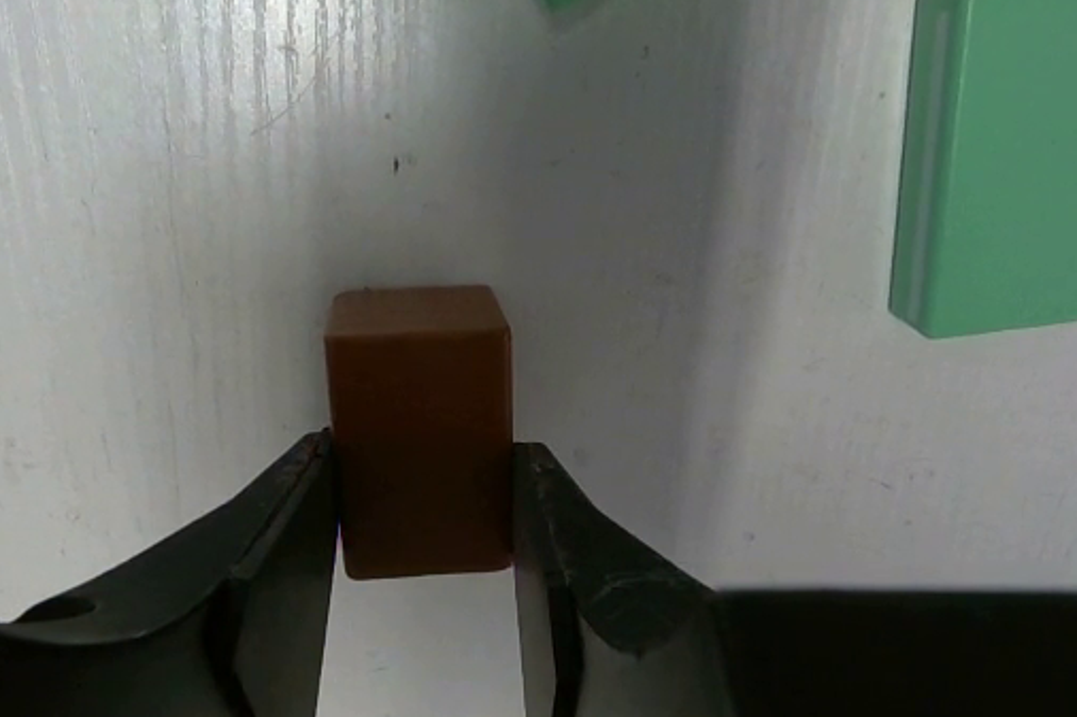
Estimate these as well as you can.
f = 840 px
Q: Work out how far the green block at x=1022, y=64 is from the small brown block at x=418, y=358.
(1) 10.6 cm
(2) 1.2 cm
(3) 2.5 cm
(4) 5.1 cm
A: 1
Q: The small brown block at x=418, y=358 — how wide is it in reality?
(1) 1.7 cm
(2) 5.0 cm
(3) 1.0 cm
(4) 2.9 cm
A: 4
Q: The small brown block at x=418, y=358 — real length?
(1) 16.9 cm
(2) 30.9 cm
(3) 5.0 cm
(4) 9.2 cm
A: 3
